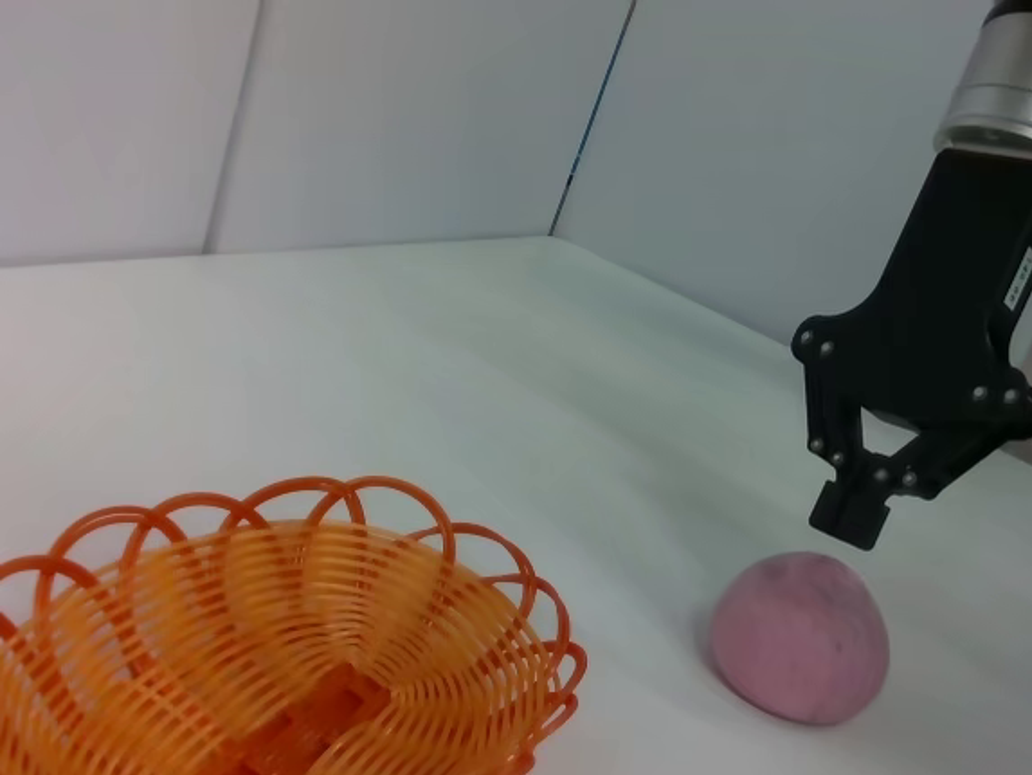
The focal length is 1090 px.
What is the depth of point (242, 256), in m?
0.62
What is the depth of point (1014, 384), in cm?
35.2
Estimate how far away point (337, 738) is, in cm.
29.5
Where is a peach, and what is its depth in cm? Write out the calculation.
Location: (802, 635)
Edge pixels: (720, 595), (884, 677)
Size in pixels = sqrt((884 - 720)^2 + (677 - 595)^2) = 183 px
Physical size: about 6.4 cm
Distance = focal length * physical size / size in pixels = 1090 * 6.4 / 183 = 38.1 cm
